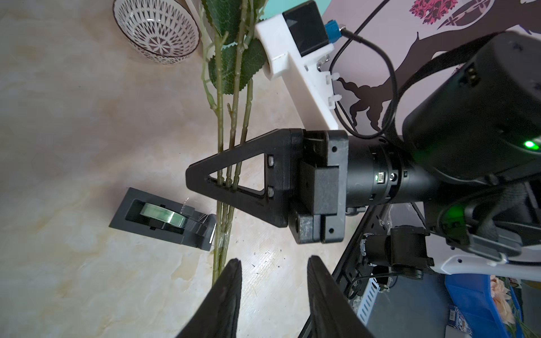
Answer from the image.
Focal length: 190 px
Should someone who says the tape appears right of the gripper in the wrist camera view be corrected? yes
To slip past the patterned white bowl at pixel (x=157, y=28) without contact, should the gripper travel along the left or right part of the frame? right
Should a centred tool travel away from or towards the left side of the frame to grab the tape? towards
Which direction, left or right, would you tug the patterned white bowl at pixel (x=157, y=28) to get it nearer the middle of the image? right
